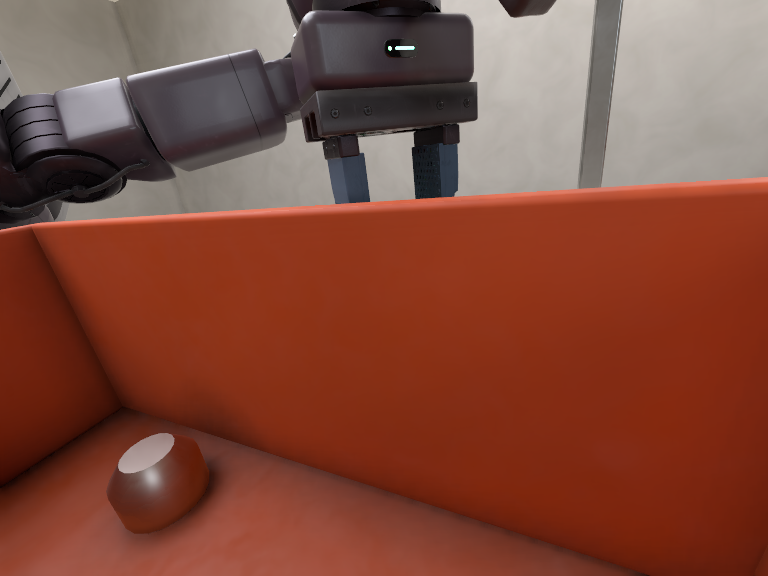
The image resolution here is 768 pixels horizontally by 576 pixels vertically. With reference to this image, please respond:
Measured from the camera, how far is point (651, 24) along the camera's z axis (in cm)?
252.9

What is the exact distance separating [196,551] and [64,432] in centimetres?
21.7

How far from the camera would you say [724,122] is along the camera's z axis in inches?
101.48

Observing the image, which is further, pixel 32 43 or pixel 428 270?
pixel 32 43

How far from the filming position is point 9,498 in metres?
0.278

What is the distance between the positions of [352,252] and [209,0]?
5272 millimetres

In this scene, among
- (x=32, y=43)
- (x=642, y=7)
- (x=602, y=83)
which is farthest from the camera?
(x=32, y=43)

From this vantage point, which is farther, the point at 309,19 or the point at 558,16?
the point at 558,16

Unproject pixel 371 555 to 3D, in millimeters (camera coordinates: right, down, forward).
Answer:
(-8, 165, 207)

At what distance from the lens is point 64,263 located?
0.299 m

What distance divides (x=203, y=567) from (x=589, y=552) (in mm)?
233

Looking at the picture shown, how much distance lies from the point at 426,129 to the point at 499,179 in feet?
11.394

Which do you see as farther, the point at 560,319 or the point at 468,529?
the point at 468,529

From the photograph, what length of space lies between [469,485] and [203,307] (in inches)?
8.53

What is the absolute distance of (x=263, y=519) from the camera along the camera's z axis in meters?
0.236

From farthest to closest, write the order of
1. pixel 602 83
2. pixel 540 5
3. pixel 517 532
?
pixel 602 83 > pixel 517 532 > pixel 540 5

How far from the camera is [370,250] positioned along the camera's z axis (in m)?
0.170

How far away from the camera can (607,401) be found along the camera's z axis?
0.152 m

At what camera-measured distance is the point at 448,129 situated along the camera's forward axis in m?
0.200

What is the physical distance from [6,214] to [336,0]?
1.636 ft

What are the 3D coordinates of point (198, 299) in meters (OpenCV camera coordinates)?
(-0.134, 0.008, 0.242)

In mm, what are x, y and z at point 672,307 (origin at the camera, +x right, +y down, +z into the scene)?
(110, 7, 127)

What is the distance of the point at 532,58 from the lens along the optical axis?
9.461 feet
